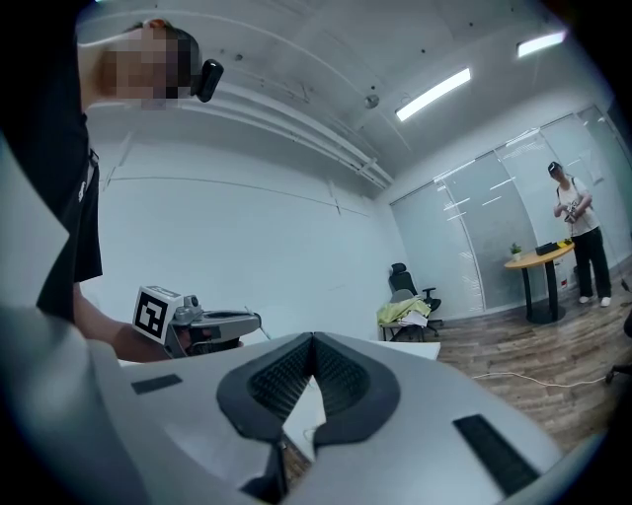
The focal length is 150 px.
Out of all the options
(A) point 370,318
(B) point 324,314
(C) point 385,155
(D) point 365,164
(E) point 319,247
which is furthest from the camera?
(C) point 385,155

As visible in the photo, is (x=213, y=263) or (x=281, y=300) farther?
(x=281, y=300)

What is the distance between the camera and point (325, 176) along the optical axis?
2.06 meters

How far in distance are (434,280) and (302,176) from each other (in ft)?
8.47

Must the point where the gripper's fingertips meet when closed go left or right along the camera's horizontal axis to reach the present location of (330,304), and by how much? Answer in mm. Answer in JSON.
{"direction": "right", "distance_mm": 145}

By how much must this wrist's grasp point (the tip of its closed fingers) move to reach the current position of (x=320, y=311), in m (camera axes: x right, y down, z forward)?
(0.046, 0.470, 1.218)

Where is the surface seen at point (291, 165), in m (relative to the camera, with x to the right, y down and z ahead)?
(-0.306, -1.123, 1.693)

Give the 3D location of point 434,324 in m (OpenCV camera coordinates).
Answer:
(1.898, 1.128, 1.882)

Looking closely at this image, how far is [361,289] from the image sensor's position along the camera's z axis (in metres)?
1.77

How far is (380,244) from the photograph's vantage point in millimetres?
2438

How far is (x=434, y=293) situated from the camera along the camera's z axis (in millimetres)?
2061

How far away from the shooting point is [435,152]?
6.115ft

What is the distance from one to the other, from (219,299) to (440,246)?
2925 mm

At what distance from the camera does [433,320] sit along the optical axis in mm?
1985

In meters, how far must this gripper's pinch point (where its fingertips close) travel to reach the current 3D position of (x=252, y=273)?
1.07

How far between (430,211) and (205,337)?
2.96 metres

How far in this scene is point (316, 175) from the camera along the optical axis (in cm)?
193.7

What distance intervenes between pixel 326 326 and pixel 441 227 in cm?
233.5

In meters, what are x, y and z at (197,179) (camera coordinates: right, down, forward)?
(-0.987, -0.627, 0.962)

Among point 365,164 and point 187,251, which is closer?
point 187,251

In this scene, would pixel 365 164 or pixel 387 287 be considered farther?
pixel 387 287

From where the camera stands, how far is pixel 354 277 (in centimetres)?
174.4

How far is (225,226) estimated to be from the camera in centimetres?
102.9

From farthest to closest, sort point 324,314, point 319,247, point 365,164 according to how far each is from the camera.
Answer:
1. point 365,164
2. point 319,247
3. point 324,314

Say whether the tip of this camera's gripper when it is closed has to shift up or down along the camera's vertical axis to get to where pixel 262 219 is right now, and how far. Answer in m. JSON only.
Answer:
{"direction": "up", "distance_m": 0.360}

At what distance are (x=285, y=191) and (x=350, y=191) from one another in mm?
1301

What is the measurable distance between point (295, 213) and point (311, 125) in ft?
3.13
